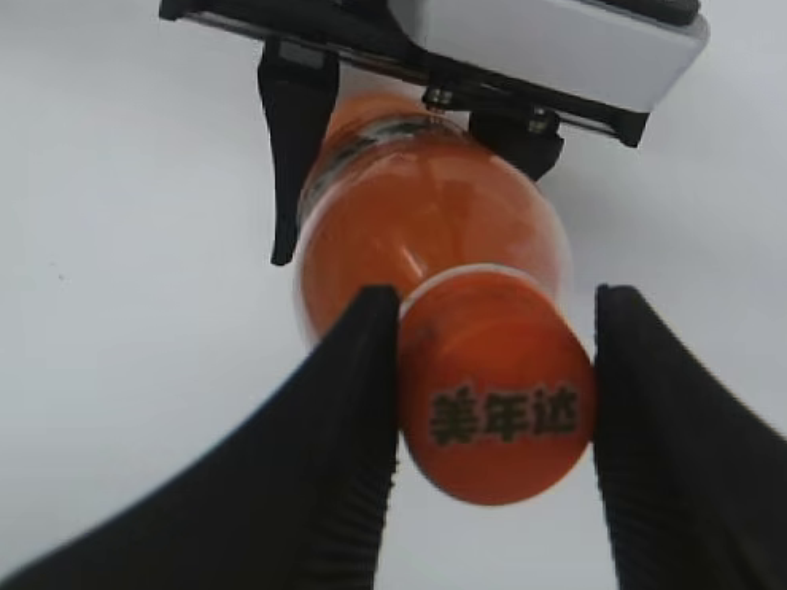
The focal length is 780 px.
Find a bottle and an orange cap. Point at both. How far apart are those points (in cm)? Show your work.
Bottle: pixel (410, 207), depth ≈ 15.3 cm
Orange cap: pixel (495, 372), depth ≈ 11.0 cm
Difference in the image plane ≈ 2.8 cm
Depth difference = 15.3 - 11.0 = 4.3 cm
Straight-line distance = √(difference in the image plane² + depth difference²) = √(2.8² + 4.3²) = 5.1 cm
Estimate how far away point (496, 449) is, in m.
0.111
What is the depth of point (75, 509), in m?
0.339
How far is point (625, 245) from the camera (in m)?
0.382
